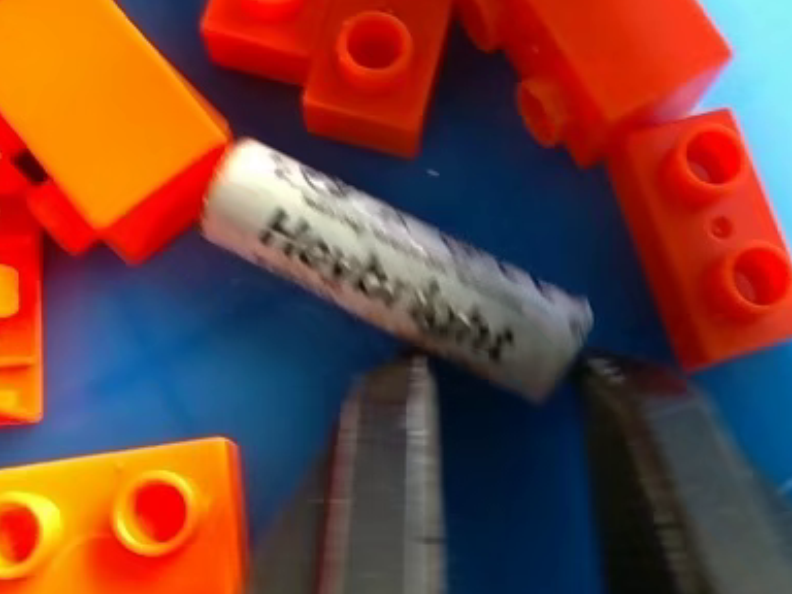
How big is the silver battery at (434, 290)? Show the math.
Real size ≈ 4.6 cm
Endpoints: (213, 183), (573, 358)
Size in pixels = √((573 − 213)² + (358 − 183)²) = 400 px
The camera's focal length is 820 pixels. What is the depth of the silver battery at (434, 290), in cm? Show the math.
Depth = focal length × real size ÷ size in pixels = 820 × 4.6 ÷ 400 = 9.4 cm
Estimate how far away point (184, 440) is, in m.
0.101
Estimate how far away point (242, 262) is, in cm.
10.6
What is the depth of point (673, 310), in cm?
9.9
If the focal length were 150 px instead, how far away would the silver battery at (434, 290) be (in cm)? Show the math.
Depth = focal length × real size ÷ size in pixels = 150 × 4.6 ÷ 400 = 1.7 cm
